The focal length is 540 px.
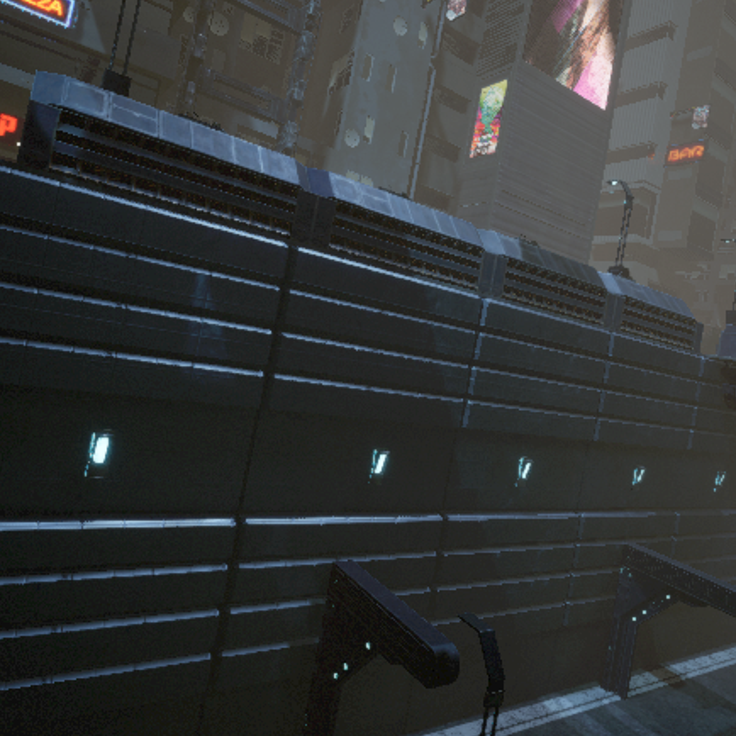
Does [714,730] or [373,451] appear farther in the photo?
[714,730]

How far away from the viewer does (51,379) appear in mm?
9118

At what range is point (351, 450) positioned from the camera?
13441 mm

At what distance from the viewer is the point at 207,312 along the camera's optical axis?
10.7 m

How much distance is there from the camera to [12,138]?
17.7m

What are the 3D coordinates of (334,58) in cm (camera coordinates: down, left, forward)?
(-1662, 179, 2742)

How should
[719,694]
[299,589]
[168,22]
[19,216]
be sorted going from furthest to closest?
[719,694] > [168,22] > [299,589] > [19,216]

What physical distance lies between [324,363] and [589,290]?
1069 cm

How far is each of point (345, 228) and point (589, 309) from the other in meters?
9.67

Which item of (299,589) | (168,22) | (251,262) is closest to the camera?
(251,262)

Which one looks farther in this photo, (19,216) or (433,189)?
(433,189)

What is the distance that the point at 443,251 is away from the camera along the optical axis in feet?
47.8

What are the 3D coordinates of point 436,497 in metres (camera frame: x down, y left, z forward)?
(3.40, -1.76, 15.32)

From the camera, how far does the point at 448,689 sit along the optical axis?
16631 mm

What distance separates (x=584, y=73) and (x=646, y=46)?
2456 cm

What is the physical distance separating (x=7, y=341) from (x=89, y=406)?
6.03 feet

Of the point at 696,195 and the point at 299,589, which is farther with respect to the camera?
the point at 696,195

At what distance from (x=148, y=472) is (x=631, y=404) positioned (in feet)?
52.9

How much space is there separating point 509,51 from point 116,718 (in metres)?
34.0

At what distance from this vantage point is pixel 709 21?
172ft

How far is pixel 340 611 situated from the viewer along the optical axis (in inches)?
506

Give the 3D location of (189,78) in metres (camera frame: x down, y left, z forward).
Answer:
(-11.32, 7.00, 19.54)

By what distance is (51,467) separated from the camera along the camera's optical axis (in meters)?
9.56
